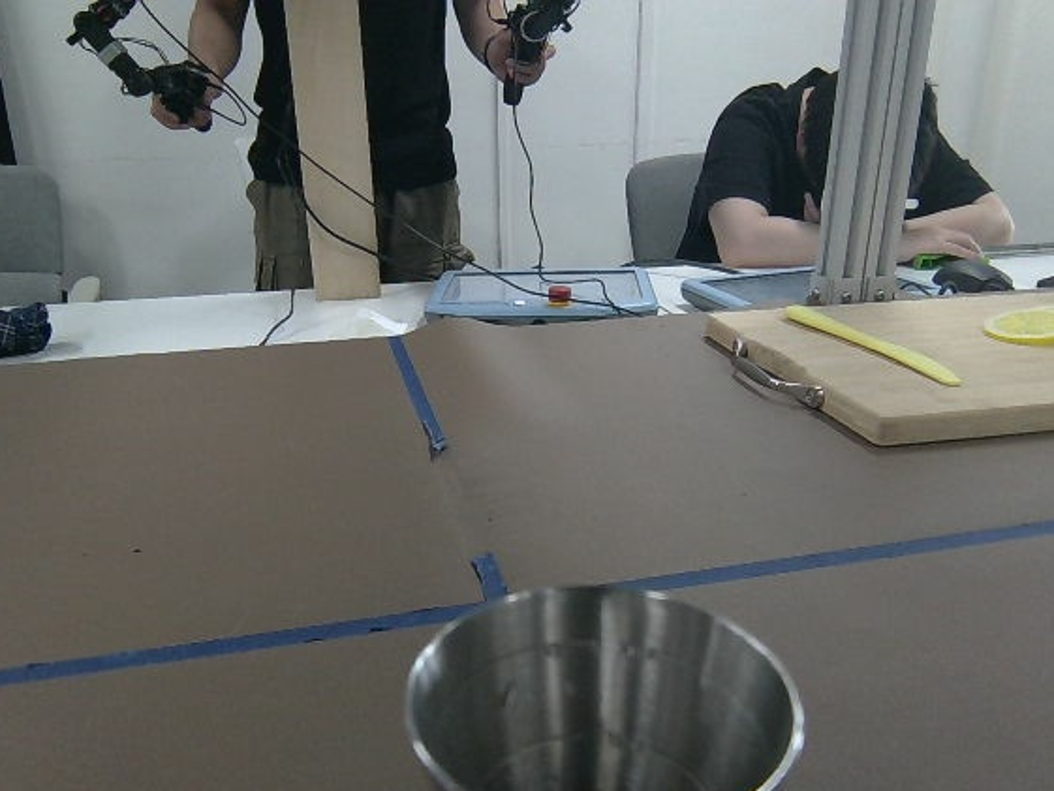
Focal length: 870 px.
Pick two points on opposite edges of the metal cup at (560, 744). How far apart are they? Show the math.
Real span ~ 6.4 cm
Edge pixels: (412, 744), (801, 744)
Span in the image = 801 - 412 = 389 px
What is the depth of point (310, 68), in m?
1.147
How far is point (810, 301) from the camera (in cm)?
75.5
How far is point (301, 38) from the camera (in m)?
1.130
